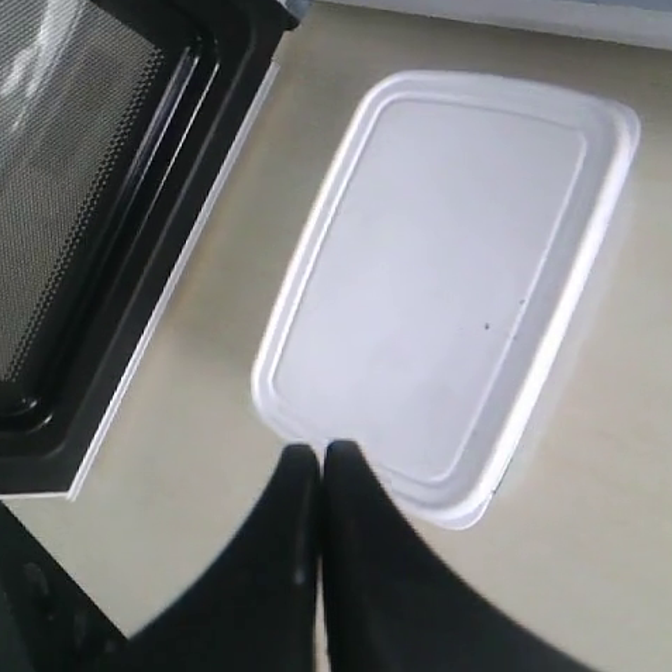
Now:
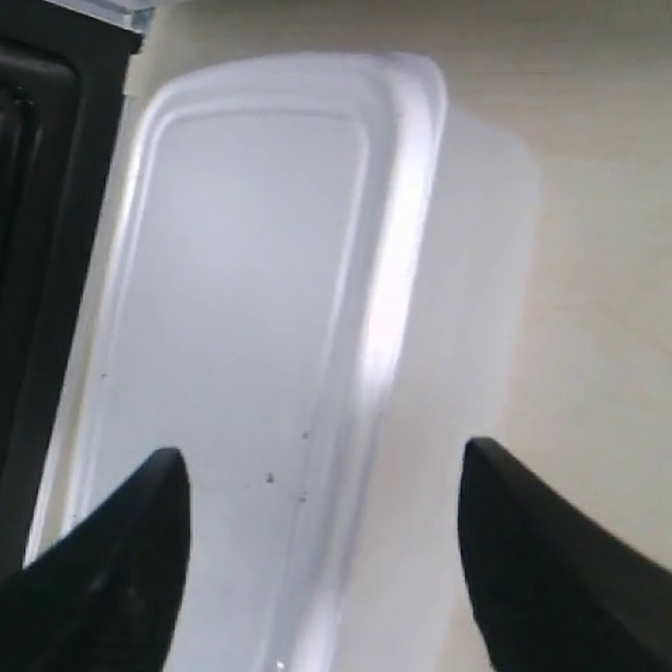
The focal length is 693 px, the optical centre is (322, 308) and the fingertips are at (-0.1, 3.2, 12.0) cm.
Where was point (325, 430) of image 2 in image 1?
[539, 299]
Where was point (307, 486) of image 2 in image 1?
[520, 331]
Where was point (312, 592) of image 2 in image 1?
[515, 393]
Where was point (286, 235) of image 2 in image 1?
[511, 187]
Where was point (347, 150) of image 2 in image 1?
[569, 147]
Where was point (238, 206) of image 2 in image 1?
[466, 164]
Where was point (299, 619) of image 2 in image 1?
[505, 407]
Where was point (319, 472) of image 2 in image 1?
[530, 324]
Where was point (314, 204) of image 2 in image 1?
[539, 173]
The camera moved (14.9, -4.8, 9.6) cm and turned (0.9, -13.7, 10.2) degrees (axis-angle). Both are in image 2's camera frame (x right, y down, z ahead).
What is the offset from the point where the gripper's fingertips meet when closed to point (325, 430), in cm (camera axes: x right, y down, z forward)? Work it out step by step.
Same point in image 1: (539, 299)
Lens distortion: small
Corrected for the turn = (539, 299) rotated by (-0.9, 13.7, -10.2) degrees = (734, 251)
Shift in x = 734 - 325 = 409 px
Pixels from centre = 734 - 322 = 412 px
Depth = (focal length * move right - pixels from centre * move ahead) / shift = (693 * 14.9 - 412 * 9.6) / 409 = (10325.7 - 3955.2) / 409 = 6370.5 / 409 = 15.6 cm
Right of the camera = (x - centre x) * depth / focal length = (325 - 322) * 15.6 / 693 = 0.1 cm
Down from the camera = (y - centre y) * depth / focal length = (430 - 308) * 15.6 / 693 = 2.7 cm
Offset = (right, down, depth) - fingertips = (0.1, 2.7, 15.6) - (-0.1, 3.2, 12.0) = (0.2, -0.5, 3.6) cm
Would closing now pinch that exact spot? no
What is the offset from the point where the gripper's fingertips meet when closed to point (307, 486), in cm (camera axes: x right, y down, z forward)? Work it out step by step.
Same point in image 1: (520, 331)
Lens distortion: small
Corrected for the turn = (520, 331) rotated by (-0.9, 13.7, -10.2) degrees = (718, 290)
Shift in x = 718 - 307 = 411 px
Pixels from centre = 718 - 322 = 396 px
Depth = (focal length * move right - pixels from centre * move ahead) / shift = (693 * 14.9 - 396 * 9.6) / 411 = (10325.7 - 3801.6) / 411 = 6524.1 / 411 = 15.9 cm
Right of the camera = (x - centre x) * depth / focal length = (307 - 322) * 15.9 / 693 = -0.3 cm
Down from the camera = (y - centre y) * depth / focal length = (486 - 308) * 15.9 / 693 = 4.1 cm
Offset = (right, down, depth) - fingertips = (-0.3, 4.1, 15.9) - (-0.1, 3.2, 12.0) = (-0.2, 0.9, 3.9) cm
Would closing now pinch that exact spot? no
